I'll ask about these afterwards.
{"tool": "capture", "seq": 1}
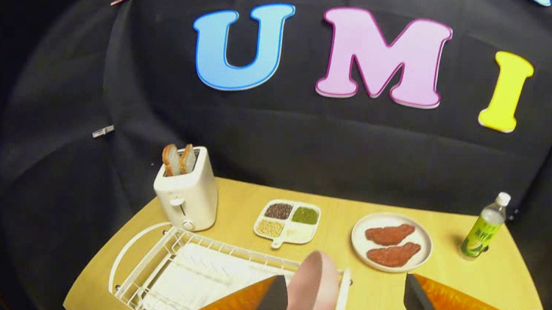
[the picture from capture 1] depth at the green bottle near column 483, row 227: 34.0 cm
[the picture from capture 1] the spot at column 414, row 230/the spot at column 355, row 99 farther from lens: the spot at column 355, row 99
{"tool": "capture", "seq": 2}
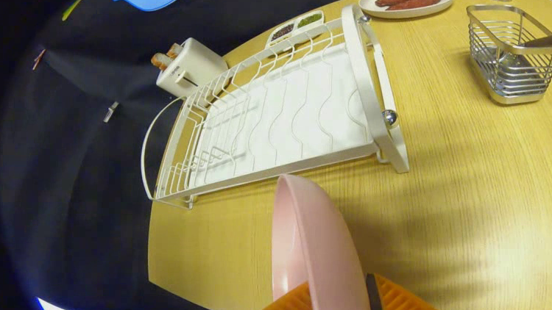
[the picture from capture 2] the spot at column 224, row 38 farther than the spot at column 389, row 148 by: 56.1 cm
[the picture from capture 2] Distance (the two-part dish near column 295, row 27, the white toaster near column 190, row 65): 25.5 cm
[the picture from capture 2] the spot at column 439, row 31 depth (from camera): 27.7 cm
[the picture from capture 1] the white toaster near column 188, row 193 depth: 49.4 cm
